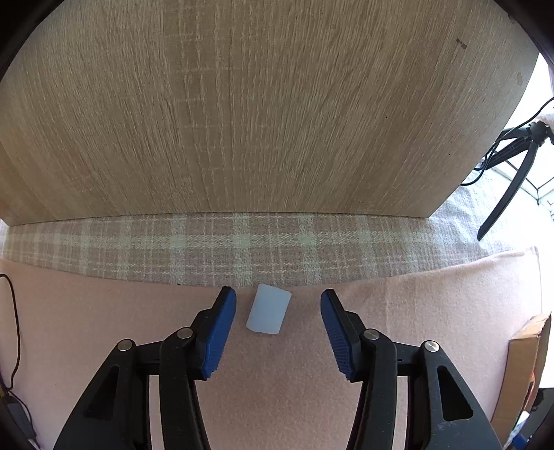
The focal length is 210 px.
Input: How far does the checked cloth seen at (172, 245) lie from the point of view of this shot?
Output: Along the camera's viewing axis, the checked cloth seen at (172, 245) is 133 millimetres out.
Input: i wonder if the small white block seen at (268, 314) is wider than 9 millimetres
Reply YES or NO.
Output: YES.
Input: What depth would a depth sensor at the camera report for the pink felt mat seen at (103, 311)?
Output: The distance between the lens and the pink felt mat seen at (103, 311) is 109 millimetres.
